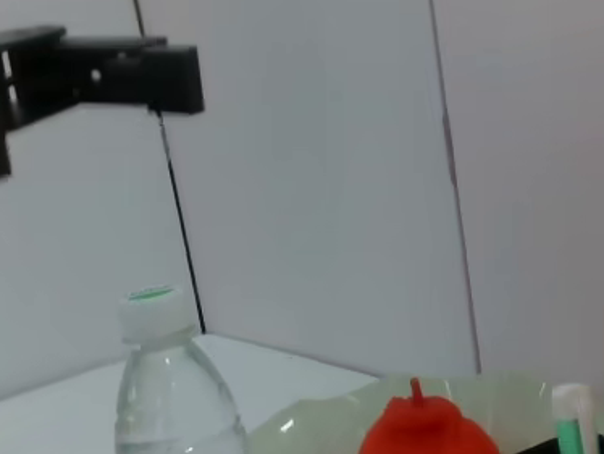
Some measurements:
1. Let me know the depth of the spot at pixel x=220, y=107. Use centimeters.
89.2 centimetres
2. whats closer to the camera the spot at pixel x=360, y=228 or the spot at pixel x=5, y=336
the spot at pixel x=360, y=228
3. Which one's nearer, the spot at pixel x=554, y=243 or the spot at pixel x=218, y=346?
the spot at pixel x=554, y=243
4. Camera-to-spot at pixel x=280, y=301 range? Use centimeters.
89.6 centimetres
